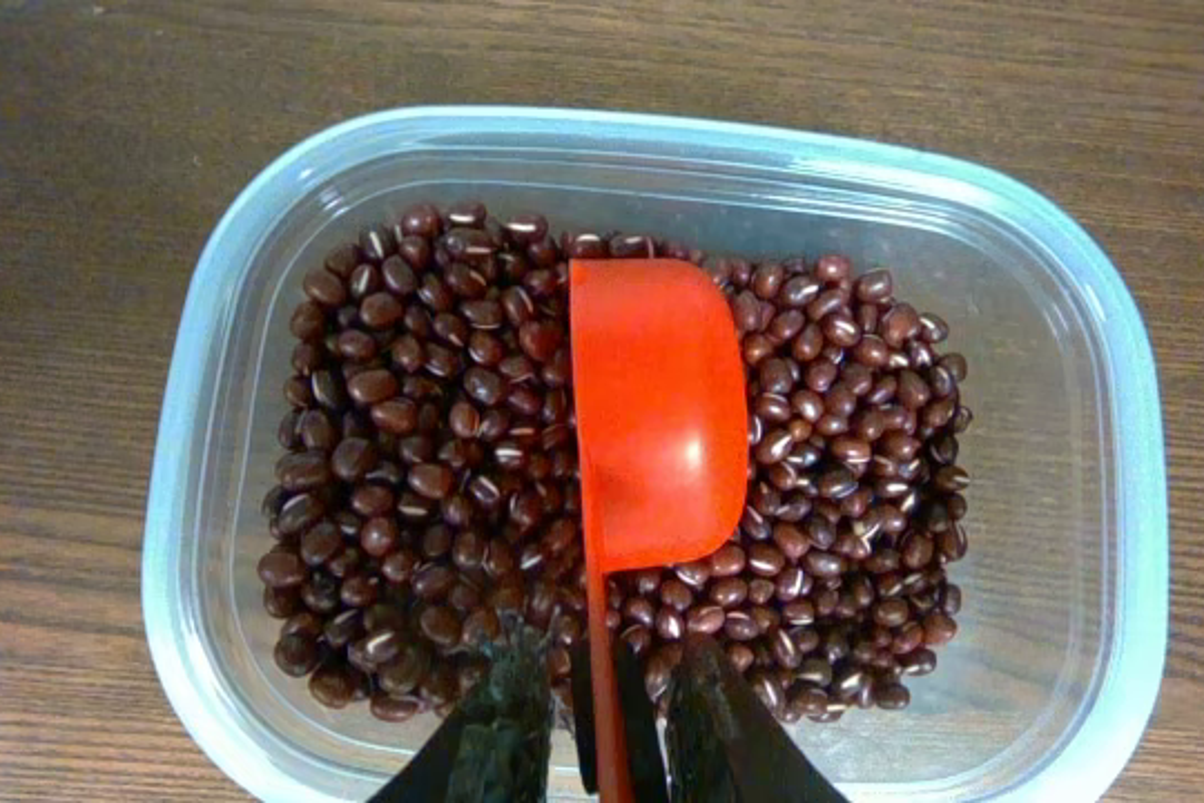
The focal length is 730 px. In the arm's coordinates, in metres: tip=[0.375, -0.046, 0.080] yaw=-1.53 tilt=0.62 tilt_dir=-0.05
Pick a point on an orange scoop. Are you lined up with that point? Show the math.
Orange scoop: pixel (658, 375)
Where the gripper would land if it went straight down: (607, 629)
Error right in the image ≈ 0.007 m
Error up in the image ≈ 0.042 m
Image right, in the arm's axes = (cos(yaw), sin(yaw)) = (cos(-1.53), sin(-1.53)) = (0.041, -0.999)
Image up, in the arm's axes = (-sin(yaw), cos(yaw)) = (0.999, 0.041)
Move = error right * image right + error up * image up = 0.007 * (0.041, -0.999) + 0.042 * (0.999, 0.041) = (0.042, -0.005) m
Target = tip + move = (0.375, -0.046) + (0.042, -0.005) = (0.417, -0.051) m
Distance to move = sqrt(0.042^2 + (-0.005)^2) = 0.042 m
Lined up (within 0.02 m)? 0.042 >= 0.02, so no
